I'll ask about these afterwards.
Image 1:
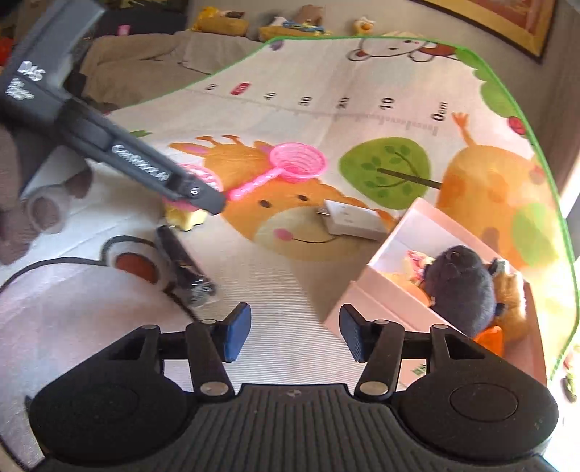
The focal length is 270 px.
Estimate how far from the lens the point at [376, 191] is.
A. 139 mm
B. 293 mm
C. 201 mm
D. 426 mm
D
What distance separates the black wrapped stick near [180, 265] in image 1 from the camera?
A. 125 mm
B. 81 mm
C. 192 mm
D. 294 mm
C
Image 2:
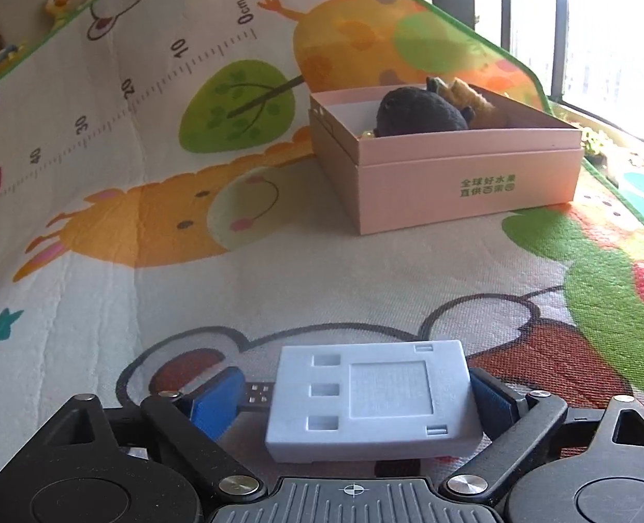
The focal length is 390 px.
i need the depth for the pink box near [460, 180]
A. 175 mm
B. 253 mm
B
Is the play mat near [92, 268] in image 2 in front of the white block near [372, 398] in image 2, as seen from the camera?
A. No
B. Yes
A
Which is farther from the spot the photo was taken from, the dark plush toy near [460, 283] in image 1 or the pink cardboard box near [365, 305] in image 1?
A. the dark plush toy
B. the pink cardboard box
A
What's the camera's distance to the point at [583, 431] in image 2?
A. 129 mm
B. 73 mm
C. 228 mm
B
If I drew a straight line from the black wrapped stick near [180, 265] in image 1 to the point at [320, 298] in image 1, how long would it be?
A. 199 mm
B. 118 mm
B
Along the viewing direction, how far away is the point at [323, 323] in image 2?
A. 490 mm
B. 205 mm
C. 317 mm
B
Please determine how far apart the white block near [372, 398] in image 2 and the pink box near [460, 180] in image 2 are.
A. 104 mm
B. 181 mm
B
